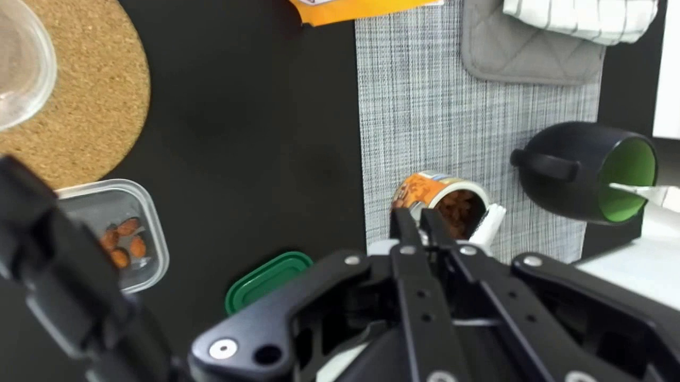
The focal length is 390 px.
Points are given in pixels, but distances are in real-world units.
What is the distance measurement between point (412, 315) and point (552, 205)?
1.257ft

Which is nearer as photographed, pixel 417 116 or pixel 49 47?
pixel 49 47

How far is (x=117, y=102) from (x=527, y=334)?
0.308 m

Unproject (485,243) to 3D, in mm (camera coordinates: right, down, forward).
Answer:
(139, 50, 379)

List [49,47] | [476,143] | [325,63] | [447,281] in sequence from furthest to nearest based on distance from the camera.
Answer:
[476,143]
[325,63]
[49,47]
[447,281]

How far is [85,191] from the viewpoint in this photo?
0.923 ft

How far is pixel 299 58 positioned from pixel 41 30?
0.597 ft

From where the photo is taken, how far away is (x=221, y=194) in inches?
13.49

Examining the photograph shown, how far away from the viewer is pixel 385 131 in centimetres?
38.7

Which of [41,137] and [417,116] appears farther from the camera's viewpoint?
[417,116]

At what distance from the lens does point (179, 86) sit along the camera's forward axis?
309 mm

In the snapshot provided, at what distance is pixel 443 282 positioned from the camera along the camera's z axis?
0.131 meters

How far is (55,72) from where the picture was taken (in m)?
0.264

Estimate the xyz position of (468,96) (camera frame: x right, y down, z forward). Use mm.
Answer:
(133, -102, 413)

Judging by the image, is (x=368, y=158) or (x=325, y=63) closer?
(x=325, y=63)

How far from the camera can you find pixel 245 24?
12.48 inches

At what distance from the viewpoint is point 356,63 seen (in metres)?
0.359

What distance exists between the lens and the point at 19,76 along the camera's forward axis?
258 millimetres

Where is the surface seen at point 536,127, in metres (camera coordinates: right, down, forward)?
(0.227, -0.077, 0.459)

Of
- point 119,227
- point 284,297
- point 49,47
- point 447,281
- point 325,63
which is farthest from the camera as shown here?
point 325,63

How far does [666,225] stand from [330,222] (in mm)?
547

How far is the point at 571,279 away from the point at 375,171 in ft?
0.943

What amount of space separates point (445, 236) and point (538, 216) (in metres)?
0.411
